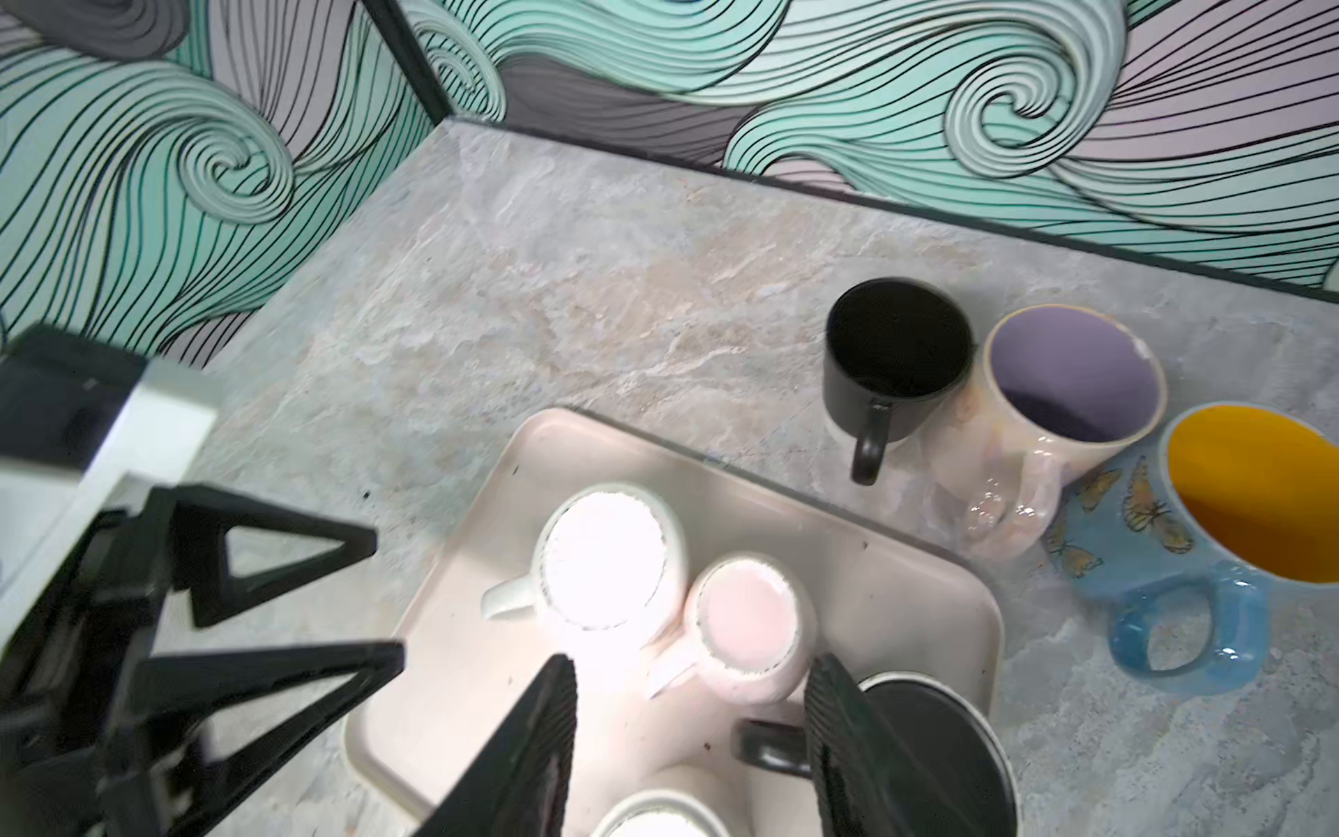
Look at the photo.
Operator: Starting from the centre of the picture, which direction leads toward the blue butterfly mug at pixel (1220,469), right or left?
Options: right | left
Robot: right
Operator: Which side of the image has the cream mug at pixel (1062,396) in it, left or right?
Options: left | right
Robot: right
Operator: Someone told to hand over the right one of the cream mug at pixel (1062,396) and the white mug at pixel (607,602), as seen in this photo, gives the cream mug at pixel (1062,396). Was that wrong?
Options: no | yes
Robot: no
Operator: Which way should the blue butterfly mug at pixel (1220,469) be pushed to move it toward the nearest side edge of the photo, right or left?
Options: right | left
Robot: right
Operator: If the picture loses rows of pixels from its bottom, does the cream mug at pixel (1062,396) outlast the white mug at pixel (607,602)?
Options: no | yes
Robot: yes
